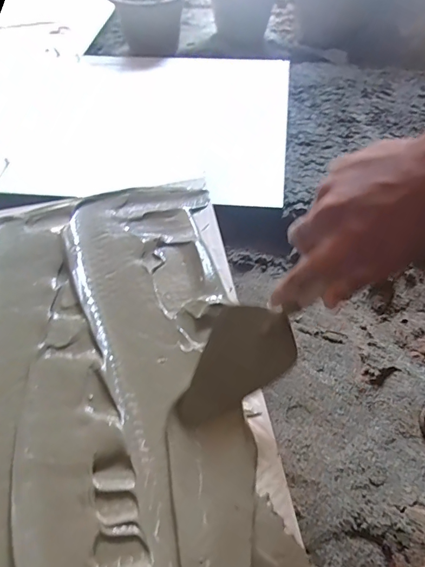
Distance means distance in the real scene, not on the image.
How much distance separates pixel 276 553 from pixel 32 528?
0.21 m

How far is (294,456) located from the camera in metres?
0.56

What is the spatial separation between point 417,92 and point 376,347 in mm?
710

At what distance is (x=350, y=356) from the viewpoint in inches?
25.73

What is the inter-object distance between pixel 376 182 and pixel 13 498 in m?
0.41

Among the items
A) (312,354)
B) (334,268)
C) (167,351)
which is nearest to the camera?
(334,268)

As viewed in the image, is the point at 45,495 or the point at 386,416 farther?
the point at 386,416

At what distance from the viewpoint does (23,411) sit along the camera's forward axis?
0.43 meters

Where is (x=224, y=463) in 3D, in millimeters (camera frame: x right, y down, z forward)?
(11, 169, 380)

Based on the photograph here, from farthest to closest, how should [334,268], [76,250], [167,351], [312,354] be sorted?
[312,354]
[76,250]
[167,351]
[334,268]

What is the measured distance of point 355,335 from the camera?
68.2cm

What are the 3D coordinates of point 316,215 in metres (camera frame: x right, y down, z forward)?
(0.075, -0.049, 0.294)

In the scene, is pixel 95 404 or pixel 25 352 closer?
pixel 95 404

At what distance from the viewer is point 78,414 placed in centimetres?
42.1

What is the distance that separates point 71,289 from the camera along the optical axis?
1.721ft

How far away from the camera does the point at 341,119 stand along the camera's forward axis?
0.95 meters

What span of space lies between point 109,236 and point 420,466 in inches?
21.34

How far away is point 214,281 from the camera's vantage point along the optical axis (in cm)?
51.0

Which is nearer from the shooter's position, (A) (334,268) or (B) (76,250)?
(A) (334,268)

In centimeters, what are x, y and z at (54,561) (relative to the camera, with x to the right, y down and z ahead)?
(-13.1, 23.0, 34.0)

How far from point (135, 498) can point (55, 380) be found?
15.5 cm

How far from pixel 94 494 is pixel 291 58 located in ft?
4.10

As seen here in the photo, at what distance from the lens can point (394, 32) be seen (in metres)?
1.26
